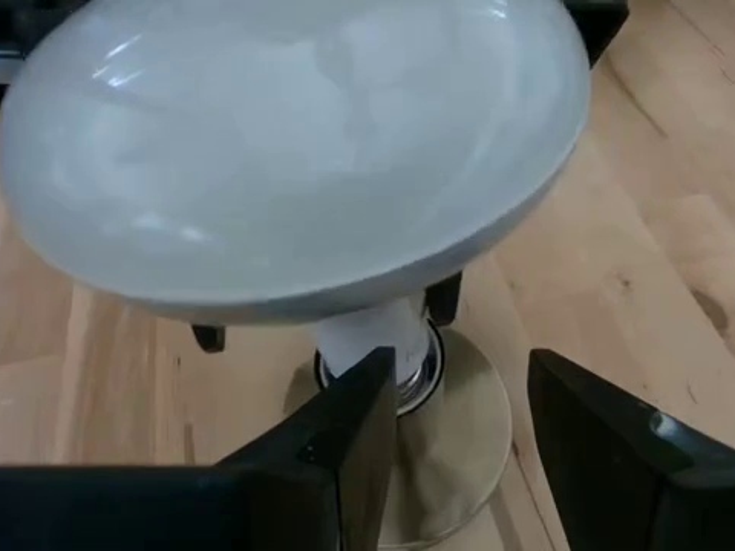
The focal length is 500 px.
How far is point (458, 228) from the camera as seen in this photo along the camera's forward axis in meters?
0.082

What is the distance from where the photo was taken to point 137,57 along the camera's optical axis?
0.100 m

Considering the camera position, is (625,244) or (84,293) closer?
(625,244)

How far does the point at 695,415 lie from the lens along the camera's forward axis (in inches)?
7.98

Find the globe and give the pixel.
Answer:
(293, 153)

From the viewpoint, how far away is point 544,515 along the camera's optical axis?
19.0 centimetres

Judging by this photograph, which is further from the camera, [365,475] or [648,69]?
[648,69]

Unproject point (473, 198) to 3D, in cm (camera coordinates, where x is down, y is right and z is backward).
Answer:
(-1.3, 1.8, -8.3)

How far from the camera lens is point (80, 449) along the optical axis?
0.231 metres

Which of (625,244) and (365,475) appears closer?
(365,475)

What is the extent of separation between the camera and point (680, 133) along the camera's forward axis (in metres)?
0.294

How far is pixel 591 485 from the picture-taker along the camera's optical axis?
7.3 centimetres

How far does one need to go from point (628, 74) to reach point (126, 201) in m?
0.353

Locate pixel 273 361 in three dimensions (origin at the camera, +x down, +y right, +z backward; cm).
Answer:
(4.1, -4.4, -24.3)

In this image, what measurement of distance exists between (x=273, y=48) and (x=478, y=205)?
0.050m

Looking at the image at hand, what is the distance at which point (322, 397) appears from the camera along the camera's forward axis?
8.0cm

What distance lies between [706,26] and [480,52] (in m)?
0.379
